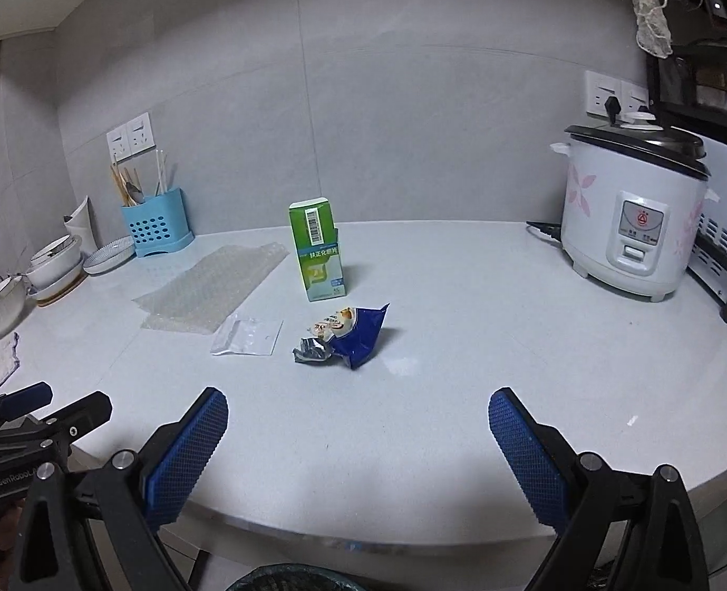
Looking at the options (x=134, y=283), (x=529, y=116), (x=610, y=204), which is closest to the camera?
(x=610, y=204)

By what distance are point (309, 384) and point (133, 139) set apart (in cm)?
72.5

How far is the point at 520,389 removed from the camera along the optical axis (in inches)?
10.11

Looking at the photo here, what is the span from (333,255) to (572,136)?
0.373 meters

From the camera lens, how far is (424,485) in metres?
0.197

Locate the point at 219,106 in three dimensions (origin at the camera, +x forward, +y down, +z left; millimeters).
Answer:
(522, -378, 286)

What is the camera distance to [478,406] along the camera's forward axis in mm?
249

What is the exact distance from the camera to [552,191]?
527mm

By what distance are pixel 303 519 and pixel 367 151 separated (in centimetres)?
55.7

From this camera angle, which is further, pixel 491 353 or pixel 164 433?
pixel 491 353

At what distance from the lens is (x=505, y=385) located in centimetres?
26.4

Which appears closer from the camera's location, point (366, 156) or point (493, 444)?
point (493, 444)

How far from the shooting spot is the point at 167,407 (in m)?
0.270

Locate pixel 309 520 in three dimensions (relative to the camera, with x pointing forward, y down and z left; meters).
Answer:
(0.180, 0.152, 0.037)

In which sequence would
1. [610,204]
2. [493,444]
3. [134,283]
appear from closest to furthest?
[493,444]
[610,204]
[134,283]

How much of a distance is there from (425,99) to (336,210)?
10.74 inches

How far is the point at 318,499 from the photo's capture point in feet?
0.636

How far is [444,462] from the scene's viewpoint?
0.210m

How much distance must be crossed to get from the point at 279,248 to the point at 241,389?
319 mm

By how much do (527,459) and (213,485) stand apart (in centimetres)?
22.9

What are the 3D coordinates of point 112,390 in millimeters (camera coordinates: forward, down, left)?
(287, 111, 297)

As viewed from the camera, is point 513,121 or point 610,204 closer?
point 610,204

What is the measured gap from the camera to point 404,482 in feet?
0.659
